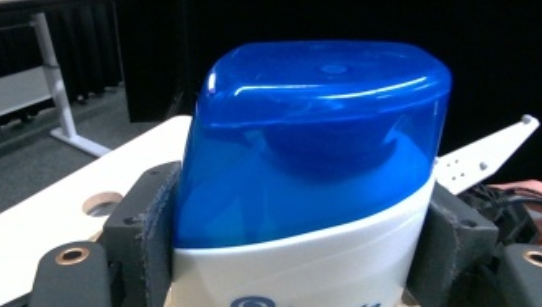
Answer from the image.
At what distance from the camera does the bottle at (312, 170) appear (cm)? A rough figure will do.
About 6 cm
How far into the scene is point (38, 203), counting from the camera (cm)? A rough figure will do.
About 41 cm
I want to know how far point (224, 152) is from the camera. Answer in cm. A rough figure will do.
About 6 cm
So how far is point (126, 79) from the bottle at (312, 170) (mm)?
About 1565 mm
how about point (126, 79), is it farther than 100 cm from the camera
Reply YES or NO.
YES
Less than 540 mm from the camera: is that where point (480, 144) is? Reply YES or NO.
YES
